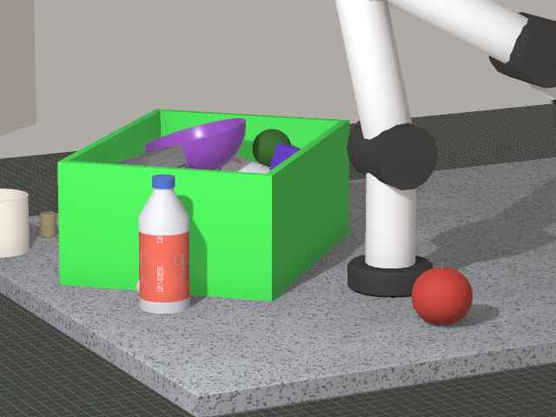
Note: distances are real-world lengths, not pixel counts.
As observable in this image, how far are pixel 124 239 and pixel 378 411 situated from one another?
7.160ft

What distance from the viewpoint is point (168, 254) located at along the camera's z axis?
3.091m

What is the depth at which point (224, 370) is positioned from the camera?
2.863 meters

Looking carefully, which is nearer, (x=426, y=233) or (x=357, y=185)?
(x=426, y=233)

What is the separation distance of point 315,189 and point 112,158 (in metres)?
0.293

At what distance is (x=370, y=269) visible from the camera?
319.2 cm

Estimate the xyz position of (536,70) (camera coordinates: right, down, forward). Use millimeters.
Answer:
(336, -179, 3114)

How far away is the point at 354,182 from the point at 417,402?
62.21 inches

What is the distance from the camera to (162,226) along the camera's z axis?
308.1 cm

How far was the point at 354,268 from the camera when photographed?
3.205 m

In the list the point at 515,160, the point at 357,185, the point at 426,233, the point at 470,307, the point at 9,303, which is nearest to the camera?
the point at 470,307

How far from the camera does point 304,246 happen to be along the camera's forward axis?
3308 mm

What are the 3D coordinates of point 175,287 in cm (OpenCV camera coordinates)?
(-13.3, 10.2, 310.3)

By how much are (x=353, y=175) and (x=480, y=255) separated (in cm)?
430.3

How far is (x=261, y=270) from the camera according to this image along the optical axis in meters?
3.163

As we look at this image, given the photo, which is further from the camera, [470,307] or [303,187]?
[303,187]

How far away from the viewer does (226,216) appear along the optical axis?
3.160 meters
